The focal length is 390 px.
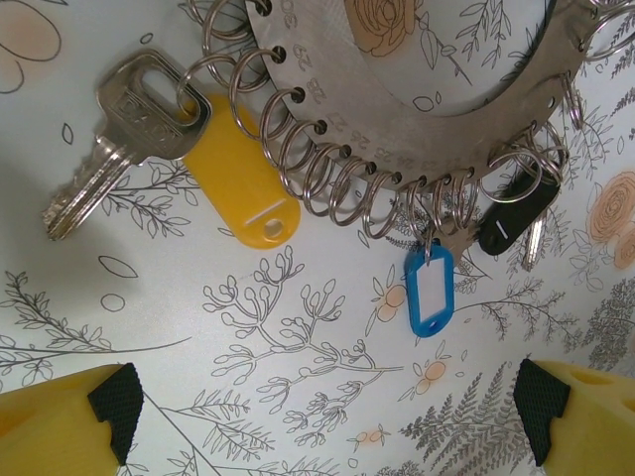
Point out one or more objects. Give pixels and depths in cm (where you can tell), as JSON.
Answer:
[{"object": "yellow tag", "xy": [243, 178], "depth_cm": 11.1}, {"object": "silver key", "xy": [115, 138], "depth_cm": 9.5}, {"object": "keyring", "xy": [417, 109]}, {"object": "blue tag", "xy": [429, 290], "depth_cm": 16.0}, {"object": "black tag", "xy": [517, 212], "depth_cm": 16.5}]

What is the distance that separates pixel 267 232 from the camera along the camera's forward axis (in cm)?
12.0

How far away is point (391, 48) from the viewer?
0.388 feet

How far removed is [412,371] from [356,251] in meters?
0.077

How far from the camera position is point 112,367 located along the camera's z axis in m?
0.086

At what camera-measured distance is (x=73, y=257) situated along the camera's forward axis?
0.335 feet

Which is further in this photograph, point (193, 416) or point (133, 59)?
point (193, 416)

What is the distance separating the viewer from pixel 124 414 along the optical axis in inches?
3.44

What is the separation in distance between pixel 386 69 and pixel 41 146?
3.80 inches

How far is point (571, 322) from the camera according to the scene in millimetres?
230

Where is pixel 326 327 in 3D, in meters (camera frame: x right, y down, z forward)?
(0.002, 0.034, 0.149)

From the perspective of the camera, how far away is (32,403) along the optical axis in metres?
0.071

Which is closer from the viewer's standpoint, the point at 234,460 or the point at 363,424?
the point at 234,460

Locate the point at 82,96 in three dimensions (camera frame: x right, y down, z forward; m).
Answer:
(-0.056, -0.034, 0.090)

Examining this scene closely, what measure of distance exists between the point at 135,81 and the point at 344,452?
6.93 inches

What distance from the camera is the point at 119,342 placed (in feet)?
0.381

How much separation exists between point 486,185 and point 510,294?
6.6 cm

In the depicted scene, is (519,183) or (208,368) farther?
(519,183)
